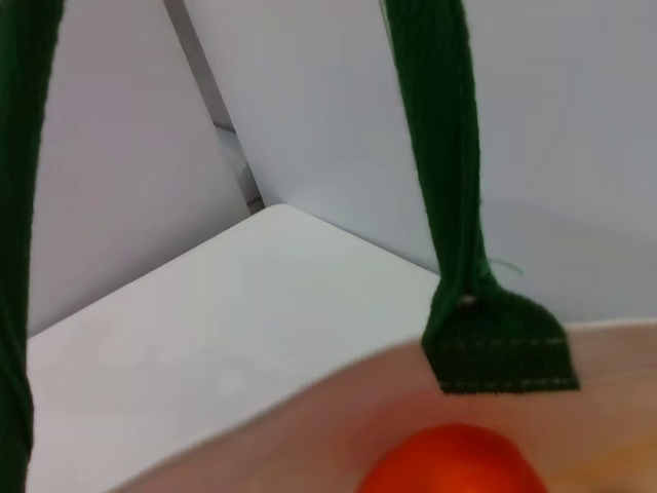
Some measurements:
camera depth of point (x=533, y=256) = 45.1 cm
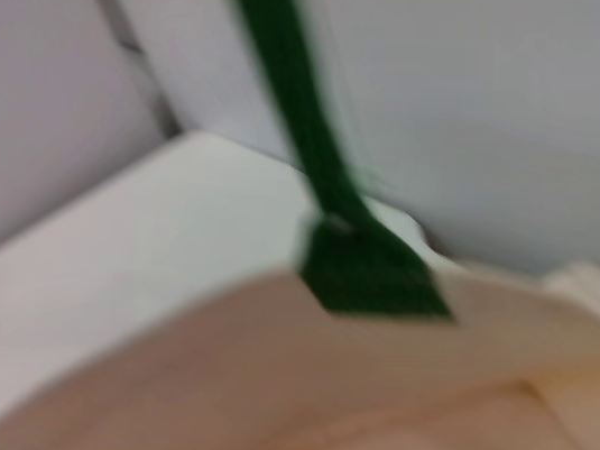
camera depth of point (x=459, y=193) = 47.1 cm
